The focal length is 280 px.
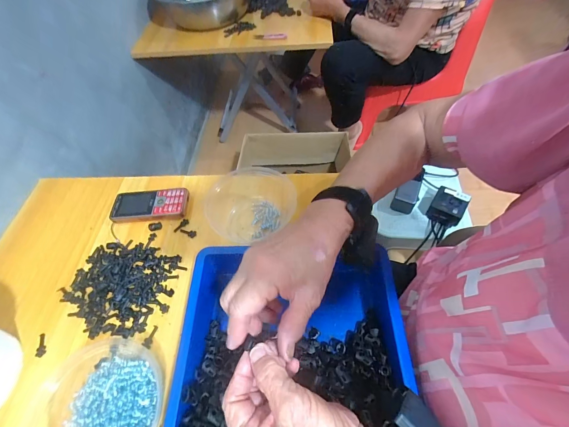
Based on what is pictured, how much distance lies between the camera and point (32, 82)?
1.847ft

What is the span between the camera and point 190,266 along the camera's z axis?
43.9 cm

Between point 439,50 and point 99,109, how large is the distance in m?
1.006

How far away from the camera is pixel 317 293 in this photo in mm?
262

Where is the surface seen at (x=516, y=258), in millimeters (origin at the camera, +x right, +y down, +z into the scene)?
(188, 37, 231)

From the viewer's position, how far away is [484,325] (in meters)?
0.244

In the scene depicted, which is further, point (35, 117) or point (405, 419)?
point (35, 117)

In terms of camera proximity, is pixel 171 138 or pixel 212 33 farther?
pixel 171 138

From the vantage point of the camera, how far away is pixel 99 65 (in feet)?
2.467

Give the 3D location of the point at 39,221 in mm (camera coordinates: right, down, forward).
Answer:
(-438, 15, 509)

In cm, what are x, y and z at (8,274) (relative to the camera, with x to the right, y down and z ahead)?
(-44.2, 9.7, 45.6)

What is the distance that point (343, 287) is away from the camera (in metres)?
0.397

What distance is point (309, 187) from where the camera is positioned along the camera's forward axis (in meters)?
0.517

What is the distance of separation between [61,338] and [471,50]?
1.300 m

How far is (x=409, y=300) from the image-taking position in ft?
1.274

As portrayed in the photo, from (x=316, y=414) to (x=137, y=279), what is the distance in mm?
327

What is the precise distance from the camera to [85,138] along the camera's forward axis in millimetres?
688

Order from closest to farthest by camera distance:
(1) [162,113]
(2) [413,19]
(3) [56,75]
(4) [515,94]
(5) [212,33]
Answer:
(4) [515,94] → (3) [56,75] → (2) [413,19] → (5) [212,33] → (1) [162,113]

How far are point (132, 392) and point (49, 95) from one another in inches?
24.25

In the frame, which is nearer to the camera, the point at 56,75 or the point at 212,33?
the point at 56,75

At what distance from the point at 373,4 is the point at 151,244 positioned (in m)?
0.965

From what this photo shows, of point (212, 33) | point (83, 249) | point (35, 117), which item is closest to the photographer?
point (83, 249)

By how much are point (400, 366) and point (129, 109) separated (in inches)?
37.51
